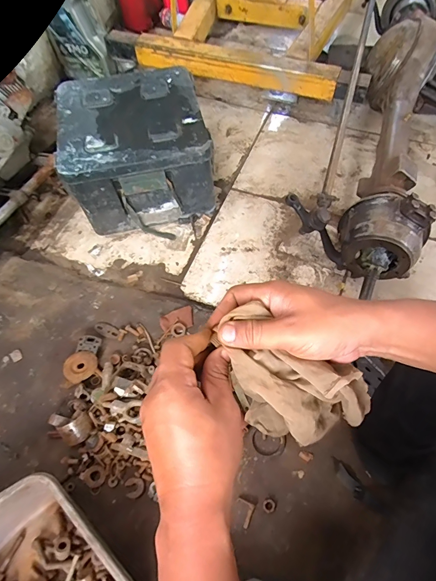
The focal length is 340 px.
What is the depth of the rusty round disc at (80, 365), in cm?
75.5
